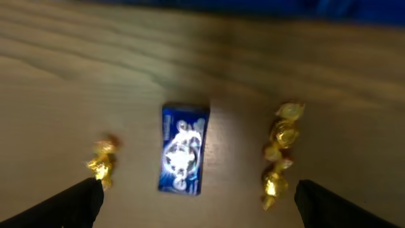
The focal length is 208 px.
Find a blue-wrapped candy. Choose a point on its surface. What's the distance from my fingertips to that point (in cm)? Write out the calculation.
Where the fingertips would meet: at (202, 179), depth ≈ 9.9 cm
Blue-wrapped candy: at (183, 157), depth ≈ 17.4 cm
Forward = object depth − fingertip depth = 17.4 − 9.9 = 7.5 cm
Right of the fingertips ≈ -1.5 cm
Down from the fingertips ≈ 0.4 cm
Straight-line distance = √(forward² + right² + down²) = √(7.5² + (-1.5)² + 0.4²) = 7.7 cm
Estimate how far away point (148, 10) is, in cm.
17.8
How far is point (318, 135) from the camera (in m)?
0.200
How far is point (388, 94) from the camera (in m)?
0.191
